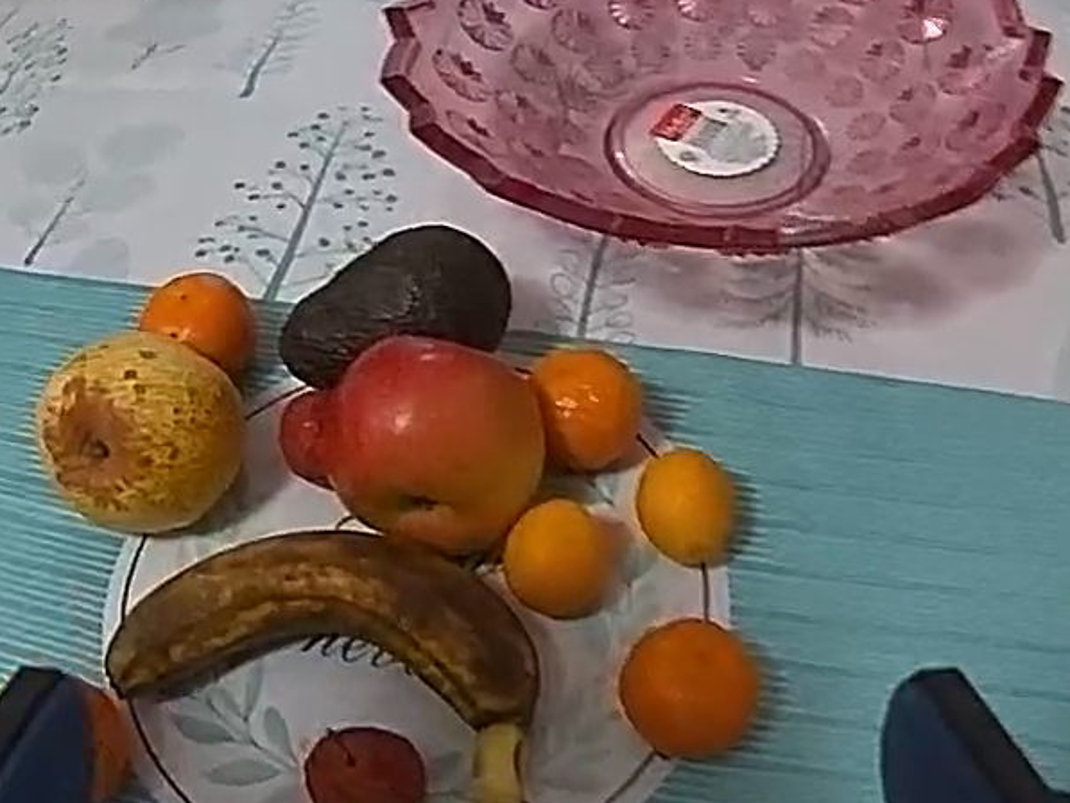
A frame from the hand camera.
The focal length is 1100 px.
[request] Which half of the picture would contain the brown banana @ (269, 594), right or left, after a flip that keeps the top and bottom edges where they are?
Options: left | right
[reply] right
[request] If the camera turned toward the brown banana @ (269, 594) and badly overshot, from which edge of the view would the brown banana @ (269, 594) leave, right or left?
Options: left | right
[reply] right
